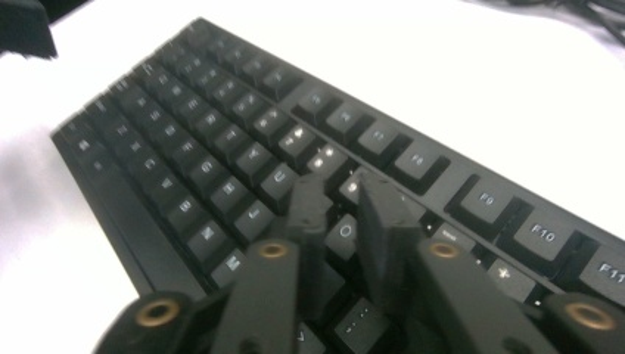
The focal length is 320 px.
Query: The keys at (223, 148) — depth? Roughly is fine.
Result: 15 cm.
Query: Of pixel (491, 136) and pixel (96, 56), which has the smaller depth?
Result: The closer one is pixel (491, 136).
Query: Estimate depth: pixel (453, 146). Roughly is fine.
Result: Around 15 cm.
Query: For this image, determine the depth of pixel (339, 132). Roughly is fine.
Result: Roughly 14 cm from the viewpoint.
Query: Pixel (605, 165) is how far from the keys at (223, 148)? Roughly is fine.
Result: Looks like 16 cm.
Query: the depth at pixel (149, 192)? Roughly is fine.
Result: Its depth is about 15 cm.
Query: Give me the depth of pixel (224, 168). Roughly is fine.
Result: Roughly 15 cm.
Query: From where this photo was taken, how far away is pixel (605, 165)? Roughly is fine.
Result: Around 13 cm.
